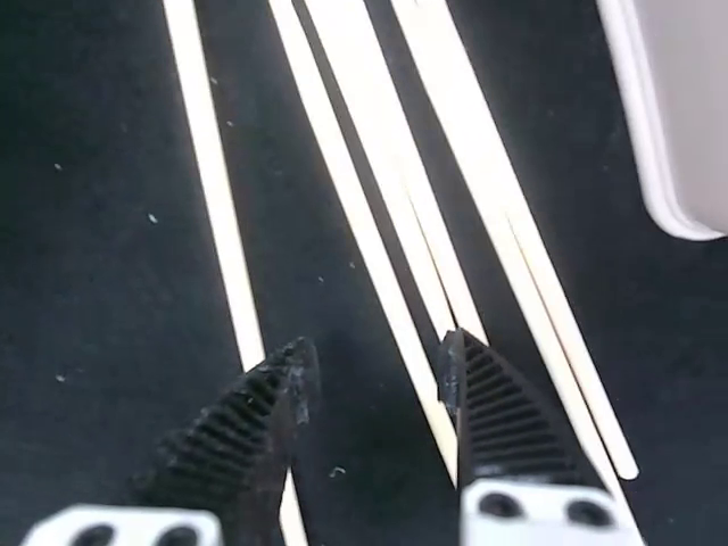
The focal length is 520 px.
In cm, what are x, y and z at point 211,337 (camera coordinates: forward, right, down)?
(13.5, -3.8, 1.9)

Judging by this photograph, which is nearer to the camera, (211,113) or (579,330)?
(211,113)

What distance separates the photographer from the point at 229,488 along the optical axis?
8.3 cm

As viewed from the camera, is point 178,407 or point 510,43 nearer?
point 510,43

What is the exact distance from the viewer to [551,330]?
145 millimetres

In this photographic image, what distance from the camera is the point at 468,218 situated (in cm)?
13.2

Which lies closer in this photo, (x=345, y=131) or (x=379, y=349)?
(x=345, y=131)

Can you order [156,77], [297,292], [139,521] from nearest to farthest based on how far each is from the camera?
[139,521] → [156,77] → [297,292]

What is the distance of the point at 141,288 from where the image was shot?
0.129 metres

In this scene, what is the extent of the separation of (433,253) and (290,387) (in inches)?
1.97

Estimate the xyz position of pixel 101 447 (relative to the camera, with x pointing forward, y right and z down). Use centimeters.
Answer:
(14.3, -7.1, 5.0)

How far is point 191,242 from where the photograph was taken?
0.126m

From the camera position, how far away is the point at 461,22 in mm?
115

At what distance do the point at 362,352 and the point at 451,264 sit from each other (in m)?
0.034

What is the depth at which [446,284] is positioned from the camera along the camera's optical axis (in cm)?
13.7

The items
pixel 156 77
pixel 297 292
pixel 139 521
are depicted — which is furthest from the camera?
pixel 297 292

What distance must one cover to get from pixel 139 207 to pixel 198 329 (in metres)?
0.034

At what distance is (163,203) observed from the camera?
0.401ft

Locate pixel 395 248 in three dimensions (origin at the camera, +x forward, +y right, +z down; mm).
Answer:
(132, 10, -5)

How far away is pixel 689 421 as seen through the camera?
0.535 ft

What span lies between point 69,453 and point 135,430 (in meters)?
0.020

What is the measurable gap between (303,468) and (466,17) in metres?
0.127
